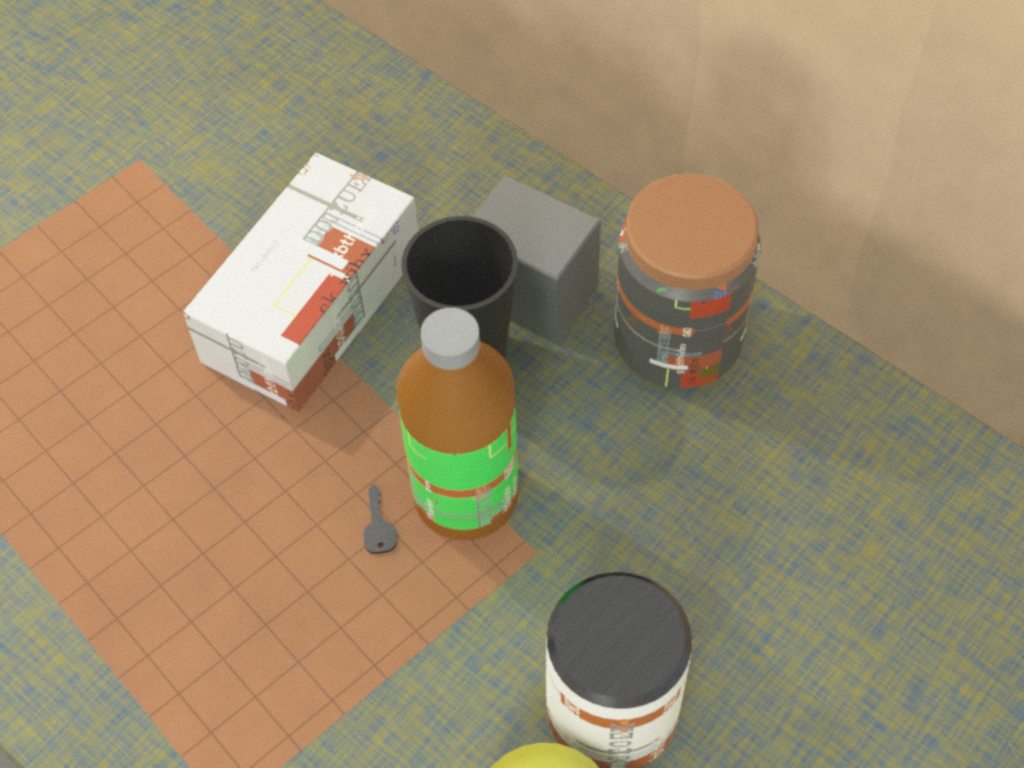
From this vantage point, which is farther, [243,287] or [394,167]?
[394,167]

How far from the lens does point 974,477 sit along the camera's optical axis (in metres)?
0.95

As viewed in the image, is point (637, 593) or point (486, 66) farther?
point (486, 66)

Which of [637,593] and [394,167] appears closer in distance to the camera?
[637,593]

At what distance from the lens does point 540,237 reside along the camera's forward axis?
962mm

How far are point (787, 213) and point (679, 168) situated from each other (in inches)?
4.37

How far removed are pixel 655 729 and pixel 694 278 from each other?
0.25 m

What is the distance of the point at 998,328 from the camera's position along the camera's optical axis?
1.18 meters

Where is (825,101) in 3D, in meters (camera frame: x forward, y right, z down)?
(1.138, 0.231, -0.208)

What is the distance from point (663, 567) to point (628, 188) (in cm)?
55.7

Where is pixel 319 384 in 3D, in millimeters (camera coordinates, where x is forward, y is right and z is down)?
(993, -124, 0)

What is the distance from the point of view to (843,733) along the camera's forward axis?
2.844ft

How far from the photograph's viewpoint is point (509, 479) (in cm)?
90.2

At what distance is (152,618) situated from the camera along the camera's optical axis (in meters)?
0.91

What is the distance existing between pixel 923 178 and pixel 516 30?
0.40 meters

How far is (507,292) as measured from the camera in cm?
90.8

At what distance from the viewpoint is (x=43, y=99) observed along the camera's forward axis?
1129 mm
